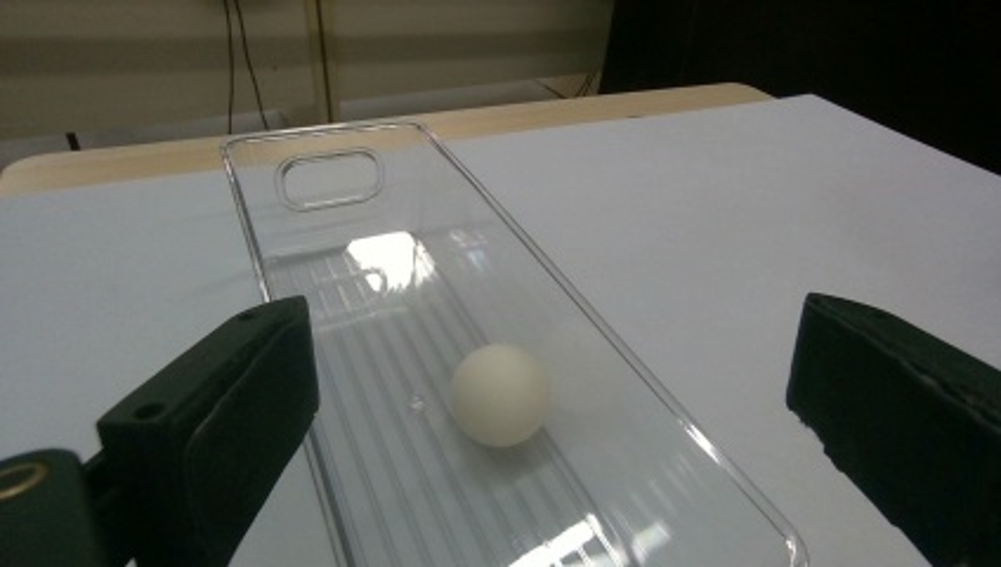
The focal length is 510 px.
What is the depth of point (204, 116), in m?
1.328
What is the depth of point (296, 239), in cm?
28.9
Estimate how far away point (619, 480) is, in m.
0.211
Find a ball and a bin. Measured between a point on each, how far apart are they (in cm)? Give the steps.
Ball: pixel (501, 393), depth ~ 19.2 cm
Bin: pixel (345, 128), depth ~ 26.3 cm
Difference in the image plane ~ 14.5 cm
Depth difference = 26.3 - 19.2 = 7.1 cm
Total distance = sqrt(difference in the image plane**2 + depth difference**2) = sqrt(14.5**2 + 7.1**2) = 16.1 cm
